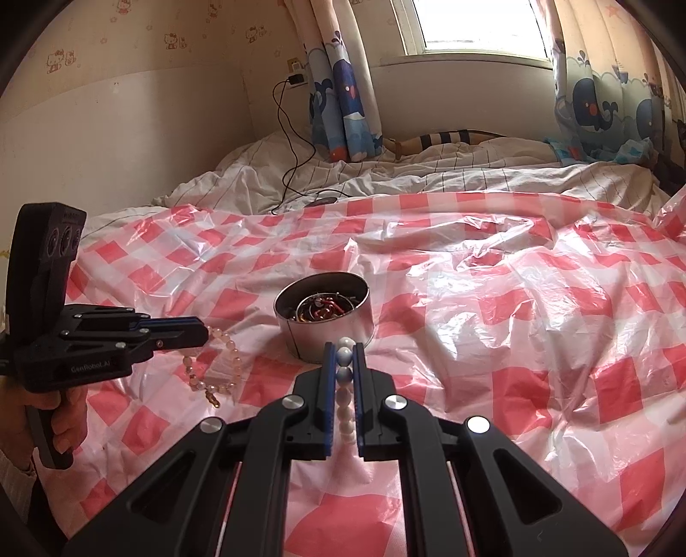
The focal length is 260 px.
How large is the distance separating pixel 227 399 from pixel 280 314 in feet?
0.343

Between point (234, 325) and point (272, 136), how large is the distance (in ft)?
2.606

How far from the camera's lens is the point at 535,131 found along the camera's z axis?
0.699 meters

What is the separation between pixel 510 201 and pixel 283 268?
16.65 inches

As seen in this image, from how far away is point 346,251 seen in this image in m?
0.386

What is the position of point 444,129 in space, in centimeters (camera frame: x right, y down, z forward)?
(39.3, -62.1, 84.7)

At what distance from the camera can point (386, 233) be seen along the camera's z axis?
1.343ft

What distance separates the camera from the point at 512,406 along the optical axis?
15.1cm

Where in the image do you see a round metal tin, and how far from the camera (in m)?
(326, 325), 0.230 m

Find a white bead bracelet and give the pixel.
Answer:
(344, 385)

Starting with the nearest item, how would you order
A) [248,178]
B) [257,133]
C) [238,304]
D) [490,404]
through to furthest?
[490,404] < [238,304] < [248,178] < [257,133]

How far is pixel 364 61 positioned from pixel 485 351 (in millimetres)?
999

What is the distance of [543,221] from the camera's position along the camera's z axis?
1.214 ft

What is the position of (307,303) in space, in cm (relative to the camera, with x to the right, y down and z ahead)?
(-4.1, 1.8, 29.0)

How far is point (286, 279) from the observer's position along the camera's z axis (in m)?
0.361

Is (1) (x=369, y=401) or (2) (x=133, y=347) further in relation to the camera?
(2) (x=133, y=347)

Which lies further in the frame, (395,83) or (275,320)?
(395,83)

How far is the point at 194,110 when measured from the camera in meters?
0.743

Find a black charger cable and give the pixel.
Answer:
(291, 171)

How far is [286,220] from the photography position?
0.602m
